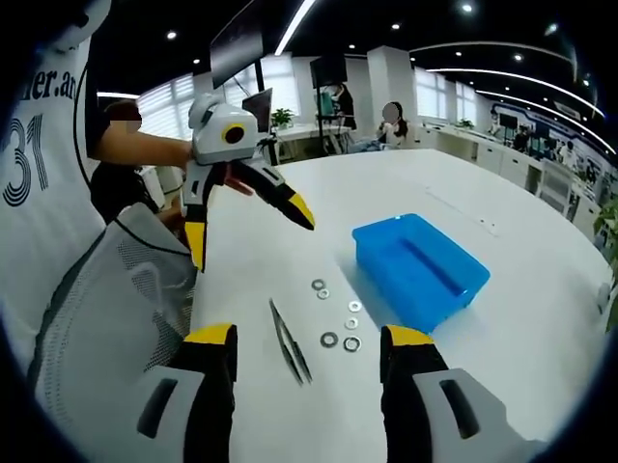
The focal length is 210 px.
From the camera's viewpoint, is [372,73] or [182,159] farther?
[372,73]

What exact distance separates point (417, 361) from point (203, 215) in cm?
21.1

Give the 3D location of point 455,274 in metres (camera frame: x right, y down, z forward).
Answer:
(0.200, 0.053, 0.230)

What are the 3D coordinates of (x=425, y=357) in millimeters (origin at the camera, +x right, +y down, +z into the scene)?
(50, 53, 67)

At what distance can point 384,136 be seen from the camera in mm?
2142

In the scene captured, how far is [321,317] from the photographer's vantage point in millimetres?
227

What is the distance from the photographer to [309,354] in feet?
0.619

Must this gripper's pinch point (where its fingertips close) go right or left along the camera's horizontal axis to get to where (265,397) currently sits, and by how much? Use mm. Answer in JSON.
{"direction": "left", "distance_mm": 49}

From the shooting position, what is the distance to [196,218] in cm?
18.4

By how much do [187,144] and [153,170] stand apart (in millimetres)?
3478

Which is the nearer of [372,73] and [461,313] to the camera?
[461,313]

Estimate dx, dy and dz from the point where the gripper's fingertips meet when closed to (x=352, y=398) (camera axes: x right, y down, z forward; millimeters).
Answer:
(35, 89, 17)

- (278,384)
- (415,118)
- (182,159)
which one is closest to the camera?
(278,384)

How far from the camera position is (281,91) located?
3.484 metres

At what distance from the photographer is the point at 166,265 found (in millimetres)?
279

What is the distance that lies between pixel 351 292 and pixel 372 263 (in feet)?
0.150

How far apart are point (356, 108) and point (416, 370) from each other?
499.3cm

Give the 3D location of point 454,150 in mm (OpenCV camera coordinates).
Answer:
(2198, -1313, 2373)

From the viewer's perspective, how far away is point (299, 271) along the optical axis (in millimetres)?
296

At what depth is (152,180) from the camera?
2.453 meters

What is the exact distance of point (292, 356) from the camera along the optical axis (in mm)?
187

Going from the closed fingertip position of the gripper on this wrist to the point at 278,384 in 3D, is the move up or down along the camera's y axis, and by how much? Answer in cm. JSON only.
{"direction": "down", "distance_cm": 8.4}

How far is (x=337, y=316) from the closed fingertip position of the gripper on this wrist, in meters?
0.109

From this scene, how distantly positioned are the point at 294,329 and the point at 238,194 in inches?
19.61

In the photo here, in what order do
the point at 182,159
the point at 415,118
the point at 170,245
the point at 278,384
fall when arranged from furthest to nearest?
the point at 415,118 → the point at 170,245 → the point at 182,159 → the point at 278,384

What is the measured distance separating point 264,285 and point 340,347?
0.140 m

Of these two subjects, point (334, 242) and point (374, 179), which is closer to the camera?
point (334, 242)
